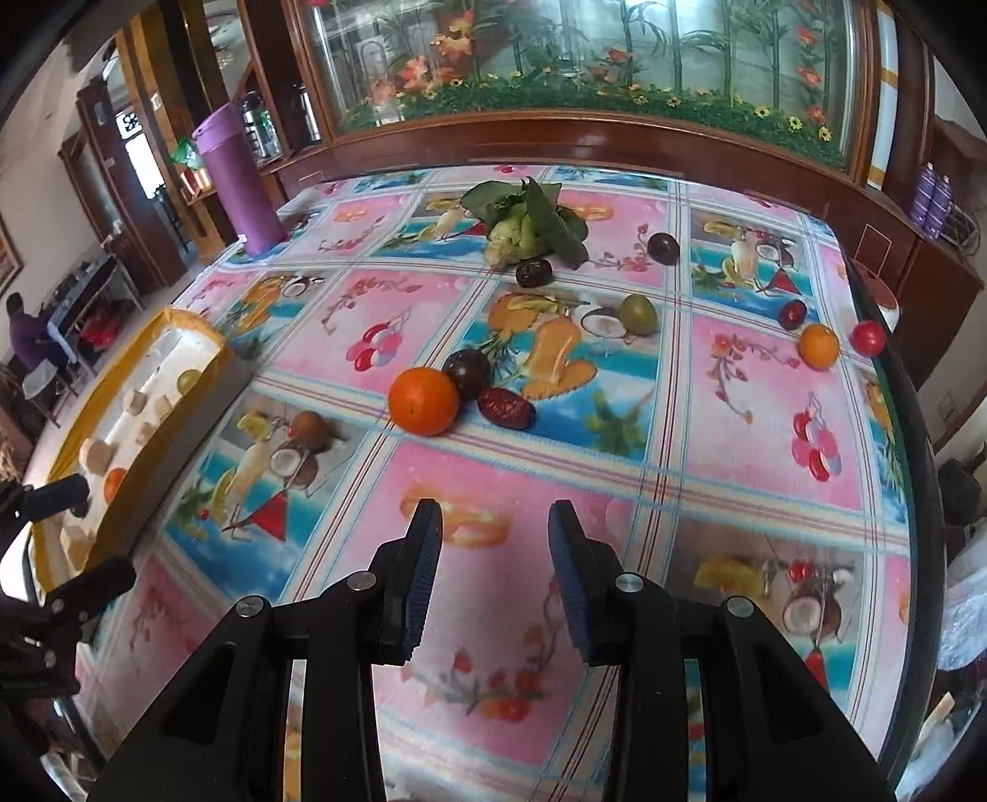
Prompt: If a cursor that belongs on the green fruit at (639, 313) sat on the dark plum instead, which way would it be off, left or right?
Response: left

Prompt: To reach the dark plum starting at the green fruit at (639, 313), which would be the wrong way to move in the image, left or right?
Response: right

